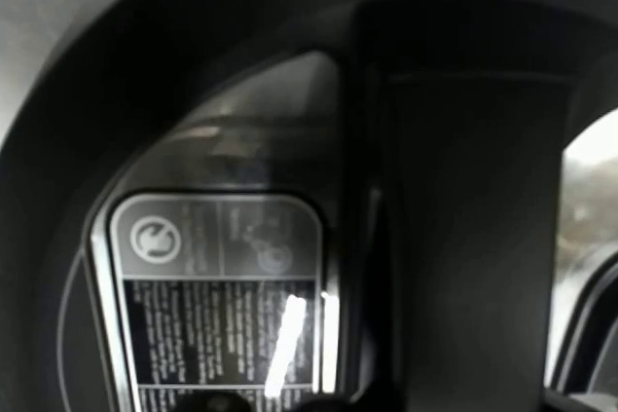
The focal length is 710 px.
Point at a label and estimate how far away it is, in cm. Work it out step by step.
Pixel: (218, 266)
Edges: (120, 318), (319, 292)
Size in pixels = √((319 - 120)² + (318 - 292)²) = 201 px
Physical size ≈ 4.6 cm
Depth = focal length · physical size / size in pixels = 710 · 4.6 / 201 = 16.2 cm
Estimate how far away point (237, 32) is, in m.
0.136
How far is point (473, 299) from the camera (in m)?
0.129
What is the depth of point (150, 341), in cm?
16.5
